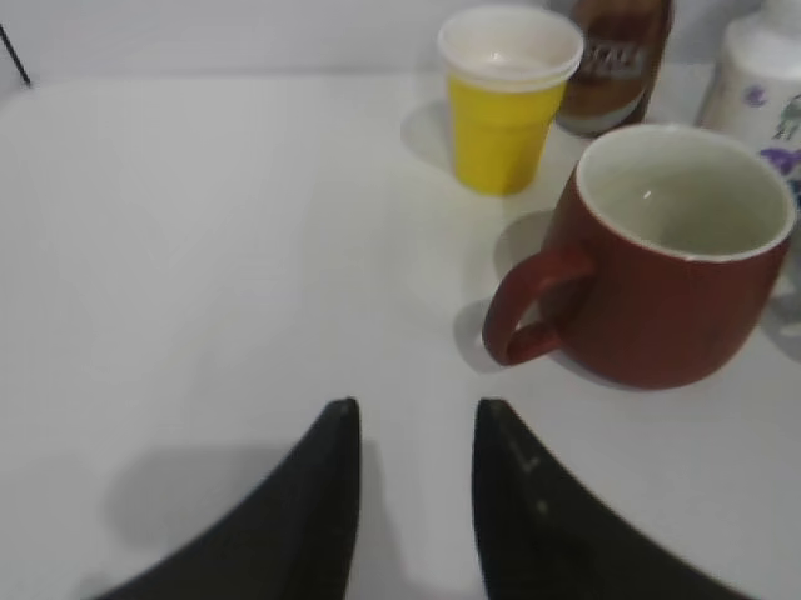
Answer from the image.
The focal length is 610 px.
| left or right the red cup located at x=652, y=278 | right |
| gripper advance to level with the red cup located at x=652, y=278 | 4.0 inches |
